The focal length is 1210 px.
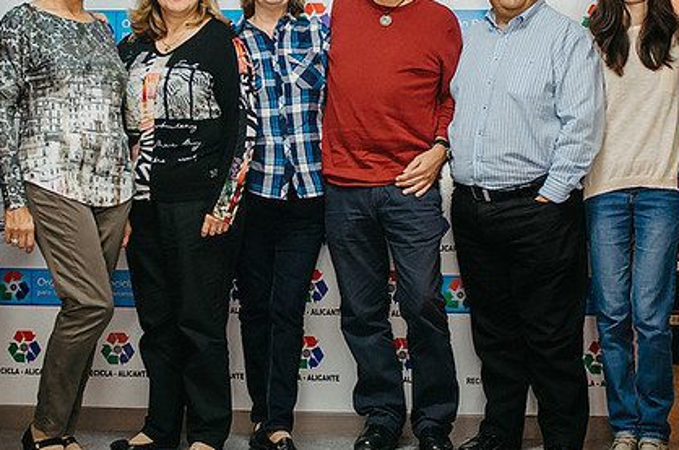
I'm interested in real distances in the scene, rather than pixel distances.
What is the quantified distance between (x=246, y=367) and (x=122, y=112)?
94 centimetres

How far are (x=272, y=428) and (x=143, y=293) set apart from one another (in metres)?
0.57

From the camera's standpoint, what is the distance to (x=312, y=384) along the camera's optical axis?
4.13m

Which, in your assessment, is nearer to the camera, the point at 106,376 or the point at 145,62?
the point at 145,62

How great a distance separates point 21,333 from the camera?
13.7ft

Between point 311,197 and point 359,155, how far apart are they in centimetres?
20

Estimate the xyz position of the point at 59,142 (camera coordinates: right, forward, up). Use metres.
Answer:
(-0.76, 3.29, 0.23)

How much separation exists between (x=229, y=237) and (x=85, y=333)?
490mm

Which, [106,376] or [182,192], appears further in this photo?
[106,376]

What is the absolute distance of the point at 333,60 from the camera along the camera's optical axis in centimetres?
365

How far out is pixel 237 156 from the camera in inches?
137

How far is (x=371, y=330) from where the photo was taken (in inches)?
146

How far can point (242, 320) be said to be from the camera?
3831mm

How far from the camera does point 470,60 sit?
3635 millimetres

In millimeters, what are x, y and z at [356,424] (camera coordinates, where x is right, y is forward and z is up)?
(58, 4121, -675)

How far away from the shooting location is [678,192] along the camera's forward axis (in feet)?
11.6

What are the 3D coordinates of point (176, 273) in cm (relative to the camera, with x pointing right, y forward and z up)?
(-48, 354, -14)

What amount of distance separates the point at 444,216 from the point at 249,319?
700 mm

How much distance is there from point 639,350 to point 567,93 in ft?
2.62

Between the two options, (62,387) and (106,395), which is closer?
(62,387)

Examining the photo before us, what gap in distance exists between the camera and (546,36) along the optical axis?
3.53m
